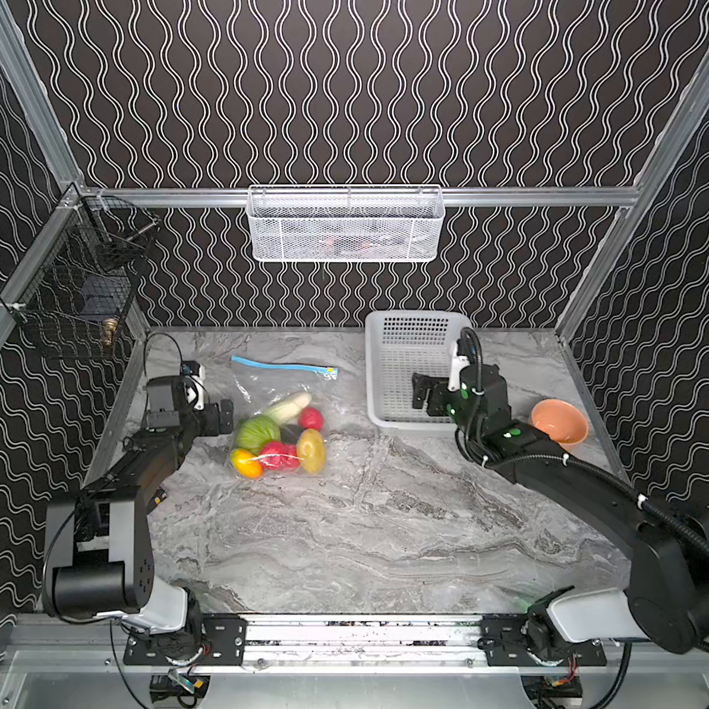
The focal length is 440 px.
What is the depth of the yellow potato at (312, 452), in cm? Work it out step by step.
Real size ~ 9.6 cm
Edge pixels: (312, 428), (312, 475)
Size in pixels = 475 - 428 = 47 px
Depth = focal length * real size / size in pixels = 440 * 9.6 / 47 = 89.9 cm
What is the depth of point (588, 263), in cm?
109.8
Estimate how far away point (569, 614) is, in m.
0.618
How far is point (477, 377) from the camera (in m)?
0.629
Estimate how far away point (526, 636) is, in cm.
75.5
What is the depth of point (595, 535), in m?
0.878
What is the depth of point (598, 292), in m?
1.125
